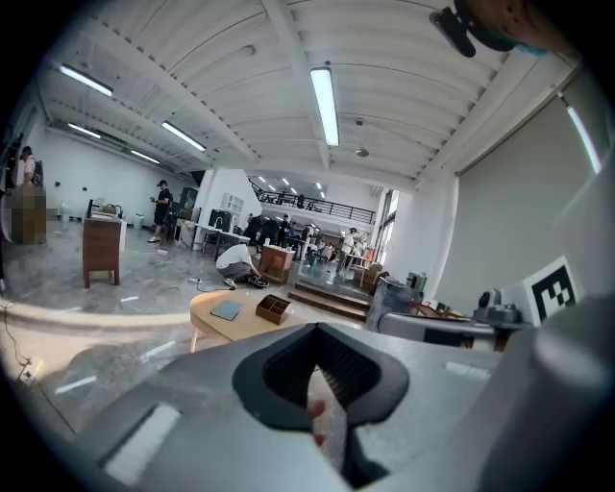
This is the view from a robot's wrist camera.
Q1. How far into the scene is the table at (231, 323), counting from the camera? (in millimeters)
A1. about 730 millimeters

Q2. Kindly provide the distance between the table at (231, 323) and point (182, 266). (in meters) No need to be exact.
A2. about 2.43 meters

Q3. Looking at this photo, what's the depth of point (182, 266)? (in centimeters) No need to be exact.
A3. about 218 centimeters

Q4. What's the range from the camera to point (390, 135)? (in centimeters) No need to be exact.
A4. about 159 centimeters

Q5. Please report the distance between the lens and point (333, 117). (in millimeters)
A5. about 1309 millimeters

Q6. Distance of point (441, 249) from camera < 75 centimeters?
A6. no

